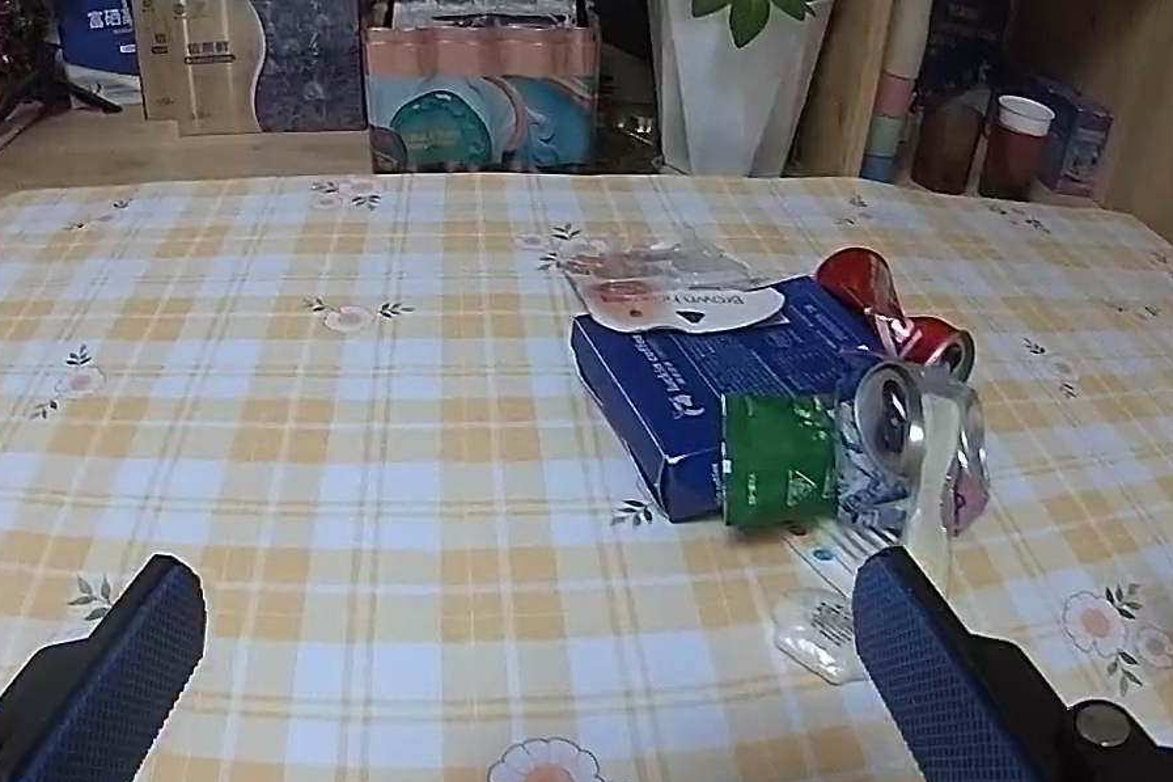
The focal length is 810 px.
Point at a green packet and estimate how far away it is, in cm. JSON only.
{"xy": [778, 439], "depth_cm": 32.1}
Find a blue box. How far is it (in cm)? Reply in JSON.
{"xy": [661, 385], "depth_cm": 37.0}
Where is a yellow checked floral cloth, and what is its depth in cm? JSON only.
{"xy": [487, 747], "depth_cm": 25.8}
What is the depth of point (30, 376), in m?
0.413
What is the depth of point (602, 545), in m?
0.341
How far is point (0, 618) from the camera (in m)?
0.276
